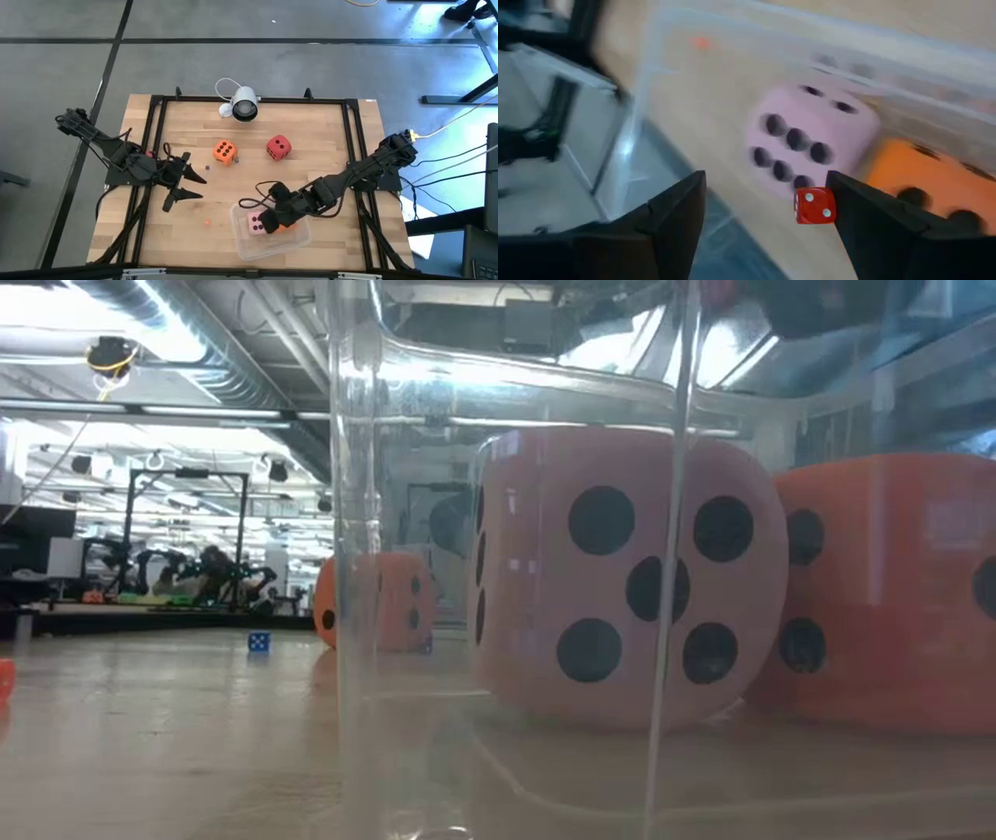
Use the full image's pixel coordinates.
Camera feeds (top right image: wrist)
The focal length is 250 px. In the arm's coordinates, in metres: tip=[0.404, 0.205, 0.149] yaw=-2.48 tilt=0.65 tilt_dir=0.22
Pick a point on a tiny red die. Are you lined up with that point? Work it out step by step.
Tiny red die: pixel (814, 206)
Spot straight below the gripper: (818, 159)
Offset right in the picture ~ 0.021 m
Offset up in the picture ~ -0.006 m
Picture right, in the arm's axes = (cos(yaw), sin(yaw)) = (cos(-2.48), sin(-2.48)) = (-0.789, -0.614)
Picture up, in the arm's axes = (-sin(yaw), cos(yaw)) = (0.614, -0.789)
Move = offset right * picture right + offset up * picture up = 0.021 * (-0.789, -0.614) + (-0.006) * (0.614, -0.789) = (-0.020, -0.008) m
New position = tip + move = (0.404, 0.205) + (-0.020, -0.008) = (0.384, 0.197) m
Length of the move = sqrt((-0.020)**2 + (-0.008)**2) = 0.022 m
Lined up (within 0.02 m)? 0.022 >= 0.02, so no
